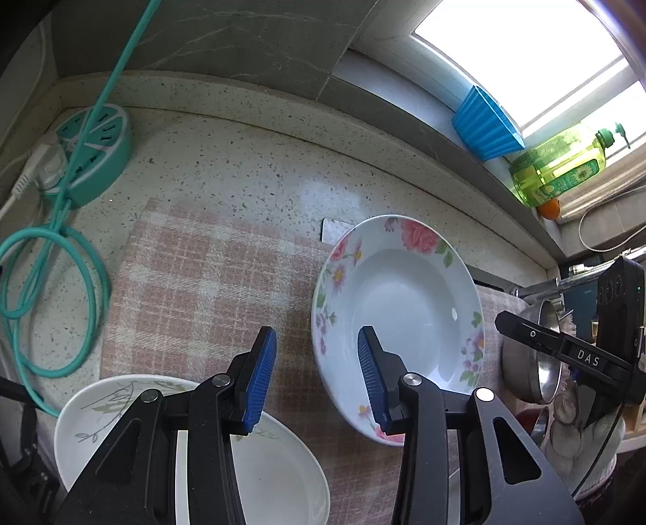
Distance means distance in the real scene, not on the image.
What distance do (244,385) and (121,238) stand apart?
6.63 inches

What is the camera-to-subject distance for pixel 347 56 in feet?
0.696

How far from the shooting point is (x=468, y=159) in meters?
0.260

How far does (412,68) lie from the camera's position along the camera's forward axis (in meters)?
0.240

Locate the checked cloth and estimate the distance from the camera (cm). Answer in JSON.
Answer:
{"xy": [201, 282], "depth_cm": 14.4}

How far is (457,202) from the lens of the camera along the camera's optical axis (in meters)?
0.327

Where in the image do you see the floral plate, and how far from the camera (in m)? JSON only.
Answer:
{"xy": [398, 318], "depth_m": 0.198}

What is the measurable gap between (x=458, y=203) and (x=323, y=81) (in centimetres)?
26.3

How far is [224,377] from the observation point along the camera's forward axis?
3.02 inches

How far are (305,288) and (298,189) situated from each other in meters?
0.109

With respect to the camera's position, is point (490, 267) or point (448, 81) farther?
point (490, 267)

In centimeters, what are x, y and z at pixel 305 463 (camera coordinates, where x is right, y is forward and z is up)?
(-0.7, 11.1, -11.3)

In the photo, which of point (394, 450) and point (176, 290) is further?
point (394, 450)

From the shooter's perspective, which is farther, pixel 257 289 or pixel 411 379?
pixel 257 289

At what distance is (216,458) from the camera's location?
0.142 feet

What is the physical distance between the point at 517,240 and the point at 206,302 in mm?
557

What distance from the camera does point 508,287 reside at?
1.169 feet

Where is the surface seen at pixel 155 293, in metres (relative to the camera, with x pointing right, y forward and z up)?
(-0.100, 0.128, -0.016)

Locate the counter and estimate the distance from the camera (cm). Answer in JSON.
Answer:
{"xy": [250, 170], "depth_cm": 21.7}

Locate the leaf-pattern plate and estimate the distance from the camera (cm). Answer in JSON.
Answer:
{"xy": [279, 476], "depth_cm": 12.2}

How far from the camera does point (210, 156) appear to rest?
20.4 cm
